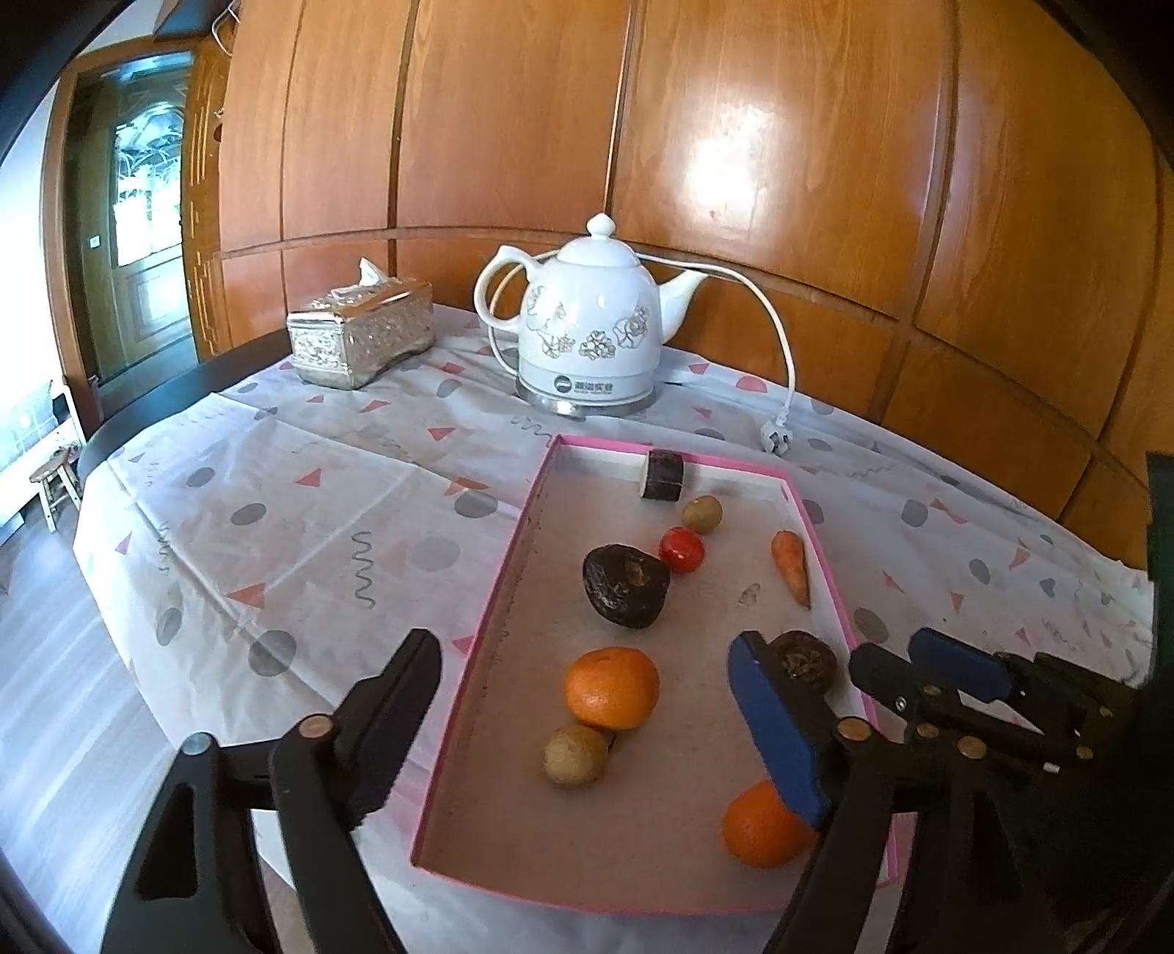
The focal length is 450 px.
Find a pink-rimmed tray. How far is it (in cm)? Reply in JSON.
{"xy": [528, 514], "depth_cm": 26.5}
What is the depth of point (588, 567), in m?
0.225
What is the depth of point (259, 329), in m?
0.842
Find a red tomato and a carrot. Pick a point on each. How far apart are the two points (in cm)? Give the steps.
Red tomato: pixel (681, 549), depth ≈ 25.5 cm
Carrot: pixel (792, 566), depth ≈ 26.1 cm
Gap in the image plane ≈ 7.6 cm
Depth gap = 26.1 - 25.5 = 0.6 cm
Total distance = √(gap in the image plane² + depth gap²) = √(7.6² + 0.6²) = 7.6 cm
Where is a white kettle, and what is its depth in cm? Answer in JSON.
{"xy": [591, 329], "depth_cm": 37.6}
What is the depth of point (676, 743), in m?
0.179
